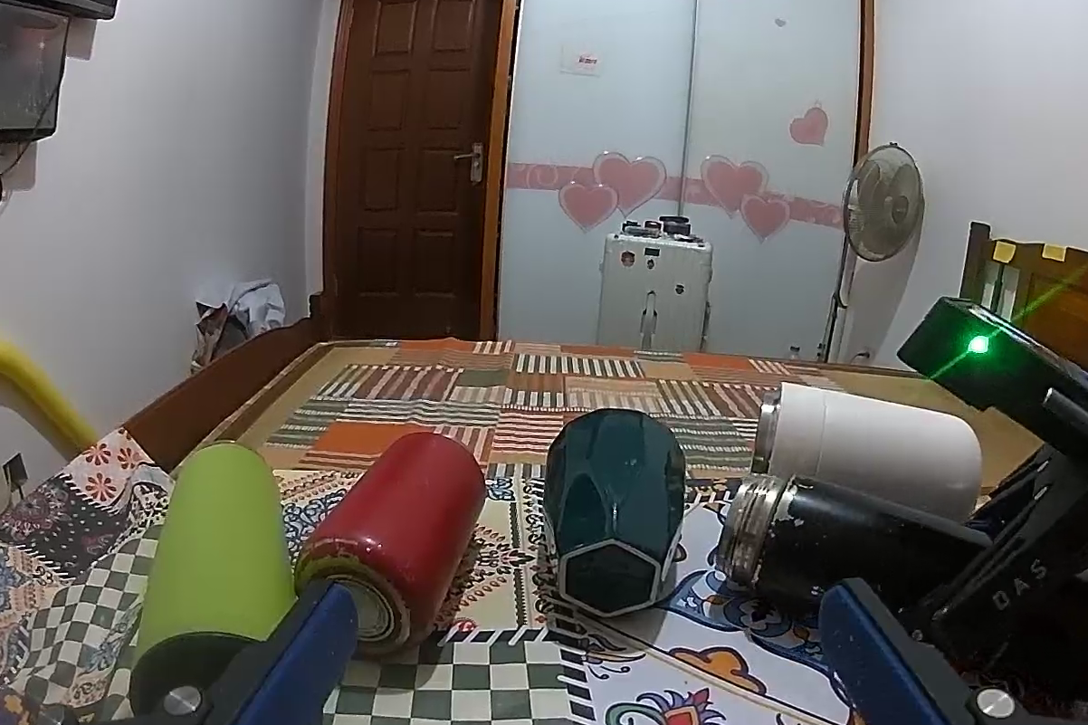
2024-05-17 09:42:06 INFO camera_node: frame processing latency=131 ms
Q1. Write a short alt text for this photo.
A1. A gripper faces a row of colourful containers lying on a patchwork cloth in a bedroom-like room.

Q2. I'd like to know the width of the teal faceted cup located at column 612, row 520. Answer in centimetres.
A2. 6.3 cm

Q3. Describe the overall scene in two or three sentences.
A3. Several cylindrical containers in different colours lie on their sides on a patterned patchwork cloth, with a gripper's blue-tipped fingers in the foreground. Behind them is a room with a wooden door, frosted sliding panels decorated with hearts, a white suitcase and a standing fan.

Q4. Which is nearest the camera out of the brown door located at column 413, row 148 and the teal faceted cup located at column 612, row 520?
A4. the teal faceted cup

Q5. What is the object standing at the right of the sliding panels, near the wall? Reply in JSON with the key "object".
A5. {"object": "standing fan"}

Q6. Compute the norm of the vector from the red cup located at column 395, row 538 to the lime green cup located at column 214, row 557. Answer in centimetres.
A6. 7.0 cm

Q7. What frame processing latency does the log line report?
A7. The log line reports a frame processing latency of 131 ms.

